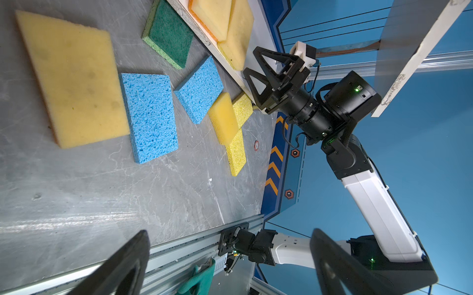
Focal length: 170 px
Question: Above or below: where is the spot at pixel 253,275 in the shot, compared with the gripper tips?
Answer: below

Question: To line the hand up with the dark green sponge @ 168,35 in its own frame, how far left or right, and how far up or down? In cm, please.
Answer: left: 9.2, then up: 11.5

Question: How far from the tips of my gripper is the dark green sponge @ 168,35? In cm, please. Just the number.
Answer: 28.2

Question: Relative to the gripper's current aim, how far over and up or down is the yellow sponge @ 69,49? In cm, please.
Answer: left: 15.8, then up: 9.3

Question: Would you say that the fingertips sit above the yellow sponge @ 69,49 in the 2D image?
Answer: no

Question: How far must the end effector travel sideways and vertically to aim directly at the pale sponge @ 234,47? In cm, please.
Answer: right: 1.1, then up: 10.1

